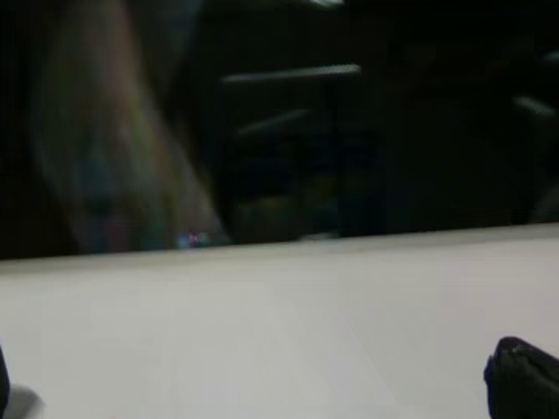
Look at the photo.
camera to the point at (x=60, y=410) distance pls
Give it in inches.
24.9 in

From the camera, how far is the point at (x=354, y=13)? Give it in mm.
662 mm

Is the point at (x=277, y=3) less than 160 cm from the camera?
yes

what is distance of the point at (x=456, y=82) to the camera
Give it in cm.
66.1 cm

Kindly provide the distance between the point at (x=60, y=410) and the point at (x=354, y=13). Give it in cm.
64.5 cm

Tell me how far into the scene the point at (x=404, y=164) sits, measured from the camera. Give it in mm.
665 mm

